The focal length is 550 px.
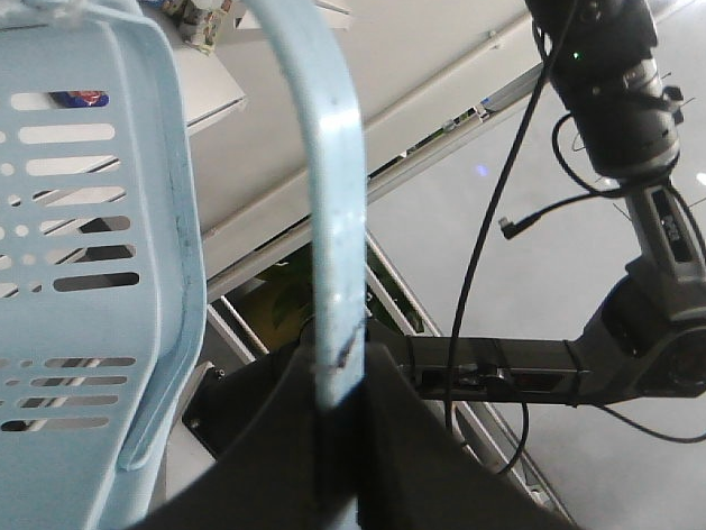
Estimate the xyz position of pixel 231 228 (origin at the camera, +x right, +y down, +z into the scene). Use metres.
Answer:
(-0.335, -0.101, 1.521)

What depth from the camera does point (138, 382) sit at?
277mm

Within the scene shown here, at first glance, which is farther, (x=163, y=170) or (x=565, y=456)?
(x=565, y=456)

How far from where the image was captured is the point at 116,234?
0.932 feet

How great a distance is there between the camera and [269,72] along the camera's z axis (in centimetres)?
138.8

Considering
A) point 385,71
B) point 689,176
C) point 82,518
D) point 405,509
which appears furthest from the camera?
point 385,71

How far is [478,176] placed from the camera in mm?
1088

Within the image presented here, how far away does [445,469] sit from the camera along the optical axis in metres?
0.070

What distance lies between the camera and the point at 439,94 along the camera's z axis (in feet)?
4.335

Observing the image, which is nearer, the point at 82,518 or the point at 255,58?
the point at 82,518

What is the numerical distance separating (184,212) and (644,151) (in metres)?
0.300

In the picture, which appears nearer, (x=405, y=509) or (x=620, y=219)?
(x=405, y=509)

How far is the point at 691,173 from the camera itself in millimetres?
1047

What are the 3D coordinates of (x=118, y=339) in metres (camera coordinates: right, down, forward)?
(-0.121, 0.038, 0.286)

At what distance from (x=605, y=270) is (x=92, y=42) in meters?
1.087

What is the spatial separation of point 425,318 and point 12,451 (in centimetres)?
99.4

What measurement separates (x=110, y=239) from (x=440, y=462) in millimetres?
255

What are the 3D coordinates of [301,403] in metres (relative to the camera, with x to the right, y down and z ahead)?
(-0.008, 0.021, 0.087)

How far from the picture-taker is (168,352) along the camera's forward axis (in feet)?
0.949

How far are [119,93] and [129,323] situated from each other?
117 millimetres

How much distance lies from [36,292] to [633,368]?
16.24 inches

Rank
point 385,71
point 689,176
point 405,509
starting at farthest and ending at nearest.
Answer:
point 385,71
point 689,176
point 405,509

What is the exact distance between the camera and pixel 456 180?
109.5cm
